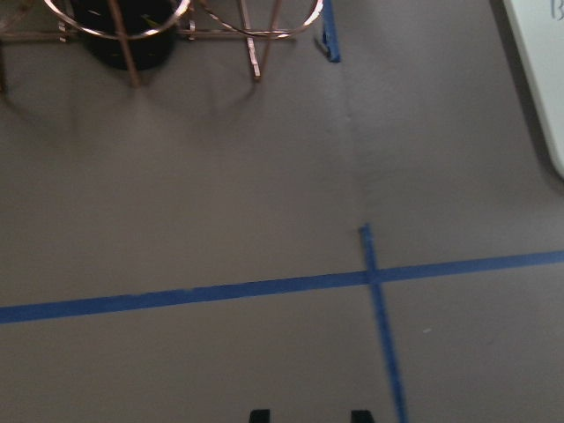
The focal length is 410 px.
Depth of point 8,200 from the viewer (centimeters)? about 26.1 cm
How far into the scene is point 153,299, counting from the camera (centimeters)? about 26.9 cm
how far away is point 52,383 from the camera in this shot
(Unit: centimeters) about 24.6 cm
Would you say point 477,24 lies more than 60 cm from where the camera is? nope
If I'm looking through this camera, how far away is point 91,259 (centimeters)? about 26.5 cm
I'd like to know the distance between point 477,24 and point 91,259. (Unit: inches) about 15.4 in
